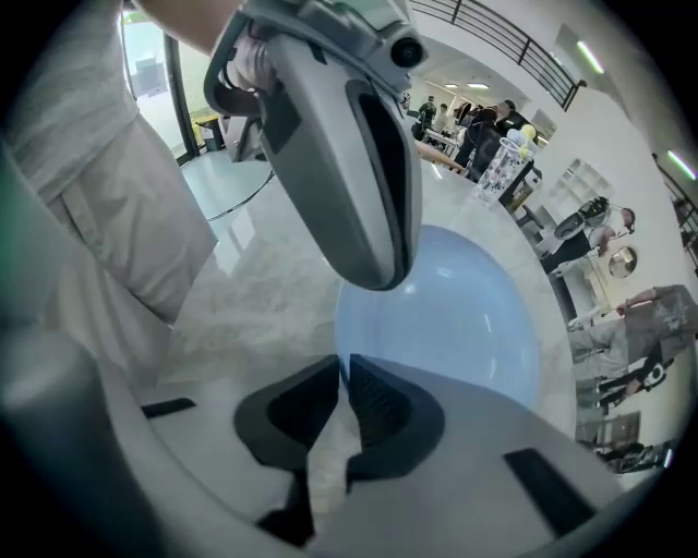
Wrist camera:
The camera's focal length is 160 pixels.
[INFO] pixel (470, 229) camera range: 267 mm
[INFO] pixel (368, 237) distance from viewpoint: 66 mm
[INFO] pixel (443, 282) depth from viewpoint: 176 mm
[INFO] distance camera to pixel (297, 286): 152 mm
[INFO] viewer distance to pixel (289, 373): 113 mm
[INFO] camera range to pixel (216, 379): 99 mm
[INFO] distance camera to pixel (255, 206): 201 mm
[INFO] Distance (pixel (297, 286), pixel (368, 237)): 106 mm
